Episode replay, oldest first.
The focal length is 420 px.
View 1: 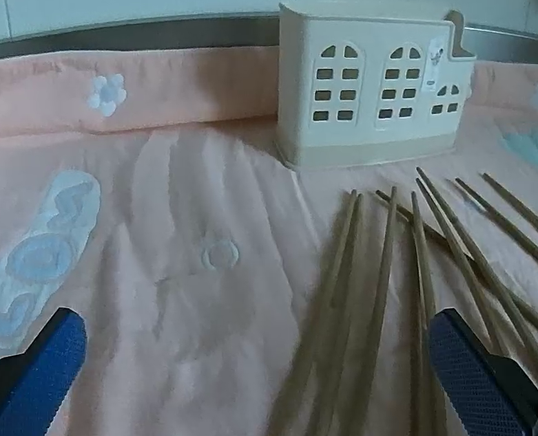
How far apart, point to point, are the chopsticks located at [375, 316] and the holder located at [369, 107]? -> 19.2 cm.
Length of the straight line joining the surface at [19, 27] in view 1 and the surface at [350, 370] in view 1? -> 47.4 cm.
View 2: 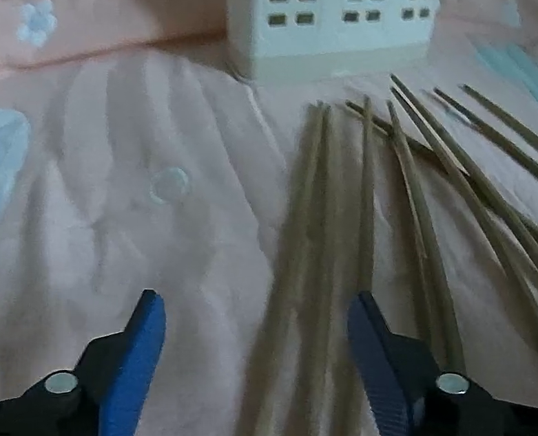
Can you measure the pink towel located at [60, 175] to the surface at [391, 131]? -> 21.9 cm.
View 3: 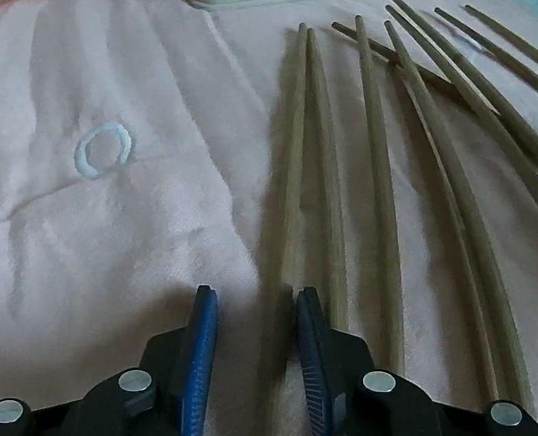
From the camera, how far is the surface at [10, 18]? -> 23.3 cm.
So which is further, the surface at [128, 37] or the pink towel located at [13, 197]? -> The surface at [128, 37].
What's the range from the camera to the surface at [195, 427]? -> 7.3 cm.
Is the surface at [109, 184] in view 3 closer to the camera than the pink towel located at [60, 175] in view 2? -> Yes.
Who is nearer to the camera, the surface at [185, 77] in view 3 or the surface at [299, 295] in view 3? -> The surface at [299, 295] in view 3.
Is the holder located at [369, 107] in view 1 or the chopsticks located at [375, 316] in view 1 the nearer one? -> The chopsticks.
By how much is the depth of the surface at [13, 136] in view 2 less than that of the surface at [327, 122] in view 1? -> 9.2 cm.
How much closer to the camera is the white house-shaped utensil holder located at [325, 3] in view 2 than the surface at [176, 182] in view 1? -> 7.2 cm.
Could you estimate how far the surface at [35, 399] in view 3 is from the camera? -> 10.5 cm.
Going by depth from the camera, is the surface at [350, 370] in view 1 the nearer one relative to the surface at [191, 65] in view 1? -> Yes.
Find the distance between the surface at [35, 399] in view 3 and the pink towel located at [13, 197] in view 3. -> 8.3 cm.
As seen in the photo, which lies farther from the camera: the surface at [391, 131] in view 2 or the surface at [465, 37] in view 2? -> The surface at [465, 37] in view 2.
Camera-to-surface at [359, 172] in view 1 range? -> 38.1 cm.
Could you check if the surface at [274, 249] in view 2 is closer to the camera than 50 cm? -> Yes.
